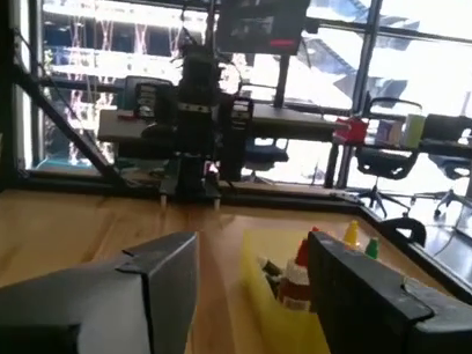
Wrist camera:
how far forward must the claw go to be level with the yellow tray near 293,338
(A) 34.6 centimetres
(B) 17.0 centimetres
(B)
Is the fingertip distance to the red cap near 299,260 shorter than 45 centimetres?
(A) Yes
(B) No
(A)
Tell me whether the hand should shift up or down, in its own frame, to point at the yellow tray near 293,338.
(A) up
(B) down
(B)
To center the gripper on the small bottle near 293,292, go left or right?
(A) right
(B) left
(A)
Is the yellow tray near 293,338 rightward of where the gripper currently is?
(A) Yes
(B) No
(A)
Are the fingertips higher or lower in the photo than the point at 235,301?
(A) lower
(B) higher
(B)
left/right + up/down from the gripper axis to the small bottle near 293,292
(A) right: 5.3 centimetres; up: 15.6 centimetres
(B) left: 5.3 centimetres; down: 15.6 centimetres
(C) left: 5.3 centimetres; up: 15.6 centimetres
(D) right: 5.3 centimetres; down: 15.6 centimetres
(D)
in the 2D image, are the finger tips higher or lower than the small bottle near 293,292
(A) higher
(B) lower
(A)
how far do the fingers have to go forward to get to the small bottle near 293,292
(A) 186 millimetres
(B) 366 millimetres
(A)
